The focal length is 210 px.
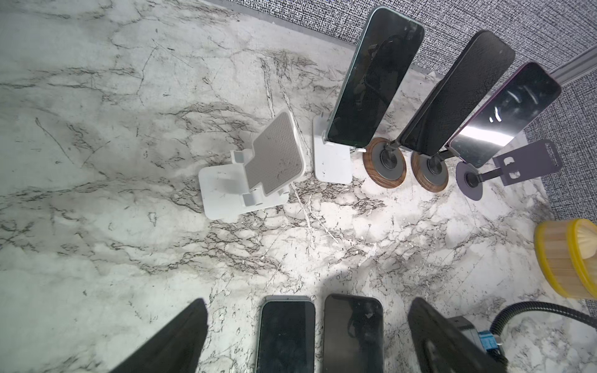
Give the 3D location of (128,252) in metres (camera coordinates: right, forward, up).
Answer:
(-0.194, 0.225, -0.062)

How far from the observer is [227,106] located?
31.1cm

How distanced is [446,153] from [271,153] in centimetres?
35.6

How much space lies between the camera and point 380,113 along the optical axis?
0.283 meters

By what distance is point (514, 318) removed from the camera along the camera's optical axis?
40.1 centimetres

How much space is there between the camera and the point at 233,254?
0.857 ft

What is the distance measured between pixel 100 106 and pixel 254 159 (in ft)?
0.659

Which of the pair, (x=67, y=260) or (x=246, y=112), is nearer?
(x=67, y=260)

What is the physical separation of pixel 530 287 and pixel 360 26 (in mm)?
637

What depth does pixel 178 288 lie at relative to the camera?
9.13 inches

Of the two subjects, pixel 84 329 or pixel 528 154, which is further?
pixel 528 154

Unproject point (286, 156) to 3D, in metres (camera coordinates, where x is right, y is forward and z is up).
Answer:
(-0.020, 0.202, 0.031)

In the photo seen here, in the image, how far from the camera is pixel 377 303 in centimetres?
29.6

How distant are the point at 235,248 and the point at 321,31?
0.453 m

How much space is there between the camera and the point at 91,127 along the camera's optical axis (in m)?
0.244

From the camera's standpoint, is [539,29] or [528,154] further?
[539,29]

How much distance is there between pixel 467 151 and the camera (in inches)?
13.90
